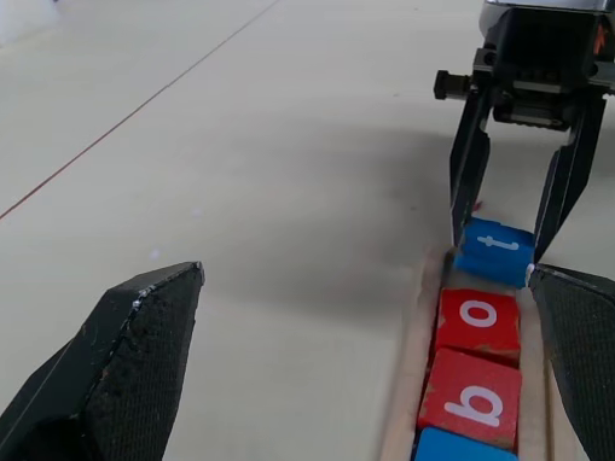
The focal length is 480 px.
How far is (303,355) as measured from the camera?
18.7 cm

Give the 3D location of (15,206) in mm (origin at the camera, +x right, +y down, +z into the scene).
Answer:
(-166, -13, 273)

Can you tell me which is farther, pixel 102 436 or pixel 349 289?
pixel 349 289

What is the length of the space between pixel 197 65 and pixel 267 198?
0.686ft

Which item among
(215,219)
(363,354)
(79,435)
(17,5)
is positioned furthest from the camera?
(17,5)

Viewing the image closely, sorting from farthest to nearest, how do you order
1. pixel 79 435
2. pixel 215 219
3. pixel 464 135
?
1. pixel 215 219
2. pixel 464 135
3. pixel 79 435

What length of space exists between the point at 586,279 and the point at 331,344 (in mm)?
119

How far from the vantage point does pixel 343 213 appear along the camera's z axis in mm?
252

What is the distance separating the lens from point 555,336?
0.297 ft

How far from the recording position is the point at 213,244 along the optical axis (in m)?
0.239

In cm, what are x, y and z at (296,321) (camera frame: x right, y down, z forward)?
(-0.4, 3.9, 20.0)

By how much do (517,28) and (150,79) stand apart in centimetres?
30.4

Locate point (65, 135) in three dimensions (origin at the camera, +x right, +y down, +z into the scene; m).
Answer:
(-0.166, -0.065, 0.331)

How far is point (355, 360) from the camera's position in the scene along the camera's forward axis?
0.605ft

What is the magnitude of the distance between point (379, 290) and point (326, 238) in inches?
1.65

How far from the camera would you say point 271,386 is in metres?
0.176

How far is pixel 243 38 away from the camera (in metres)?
0.465

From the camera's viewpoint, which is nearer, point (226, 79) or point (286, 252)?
point (286, 252)

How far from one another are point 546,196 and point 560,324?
128 mm

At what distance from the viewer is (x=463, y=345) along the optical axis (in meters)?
0.175

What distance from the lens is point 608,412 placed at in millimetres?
72

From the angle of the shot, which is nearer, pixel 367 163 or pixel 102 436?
pixel 102 436

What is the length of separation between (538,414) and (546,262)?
3.36 inches
